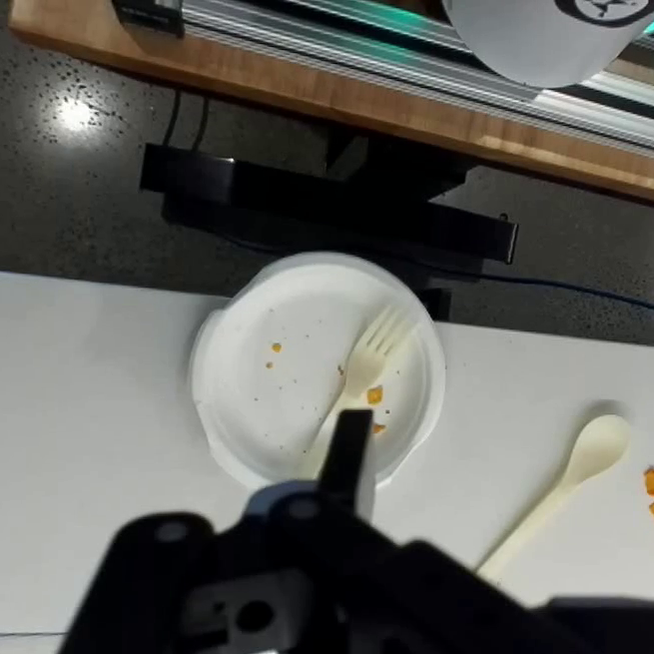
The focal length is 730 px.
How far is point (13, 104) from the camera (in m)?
1.027
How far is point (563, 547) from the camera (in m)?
0.498
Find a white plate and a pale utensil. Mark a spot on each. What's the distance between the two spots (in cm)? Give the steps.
White plate: at (263, 390), depth ≈ 44.1 cm
Pale utensil: at (391, 327), depth ≈ 45.2 cm
Difference in the image plane ≈ 8.6 cm
Depth difference = 45.2 - 44.1 = 1.1 cm
Straight-line distance = √(difference in the image plane² + depth difference²) = √(8.6² + 1.1²) = 8.7 cm
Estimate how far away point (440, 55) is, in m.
0.462
